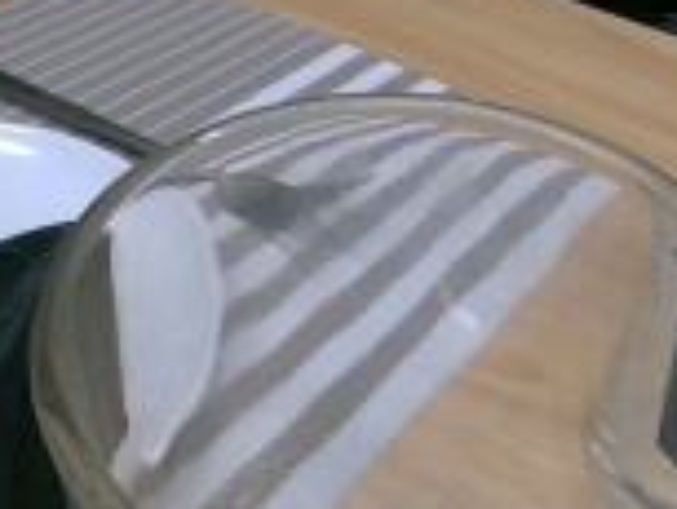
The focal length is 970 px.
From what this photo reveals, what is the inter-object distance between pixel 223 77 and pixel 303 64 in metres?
0.036

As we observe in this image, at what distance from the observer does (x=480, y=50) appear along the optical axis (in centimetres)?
43.7

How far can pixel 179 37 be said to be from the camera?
435 millimetres

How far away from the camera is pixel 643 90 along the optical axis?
1.365 ft

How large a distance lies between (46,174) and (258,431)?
221 mm

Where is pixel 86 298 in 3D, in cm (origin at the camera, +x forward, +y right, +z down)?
(8.5, -2.2, 0.4)

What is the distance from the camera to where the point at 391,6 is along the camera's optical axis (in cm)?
46.7

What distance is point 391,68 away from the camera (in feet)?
1.384

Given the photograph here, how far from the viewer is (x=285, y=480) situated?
0.143m

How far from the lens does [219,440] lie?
0.419 feet

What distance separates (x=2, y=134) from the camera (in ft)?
1.106

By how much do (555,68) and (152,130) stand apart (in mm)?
180

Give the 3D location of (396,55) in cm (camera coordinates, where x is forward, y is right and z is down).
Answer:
(43.1, 2.5, -8.9)

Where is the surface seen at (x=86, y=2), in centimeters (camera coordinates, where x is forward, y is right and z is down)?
(45.9, -12.1, -12.1)

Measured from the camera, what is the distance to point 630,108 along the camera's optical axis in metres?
0.405
